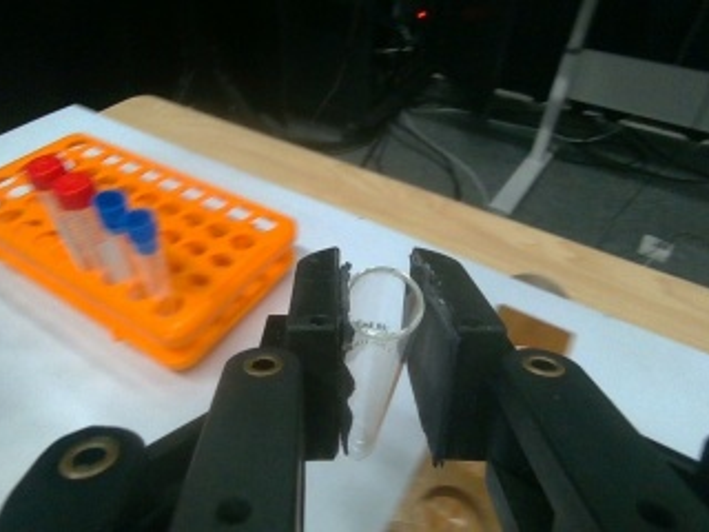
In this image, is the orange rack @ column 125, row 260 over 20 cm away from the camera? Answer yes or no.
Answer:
yes
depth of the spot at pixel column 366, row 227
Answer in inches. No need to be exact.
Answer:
It's 16 in away.
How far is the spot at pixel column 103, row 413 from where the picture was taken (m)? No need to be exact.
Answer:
Looks like 0.27 m.
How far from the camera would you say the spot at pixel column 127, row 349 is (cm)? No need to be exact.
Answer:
I'd estimate 30 cm.
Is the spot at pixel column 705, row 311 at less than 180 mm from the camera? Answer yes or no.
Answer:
no
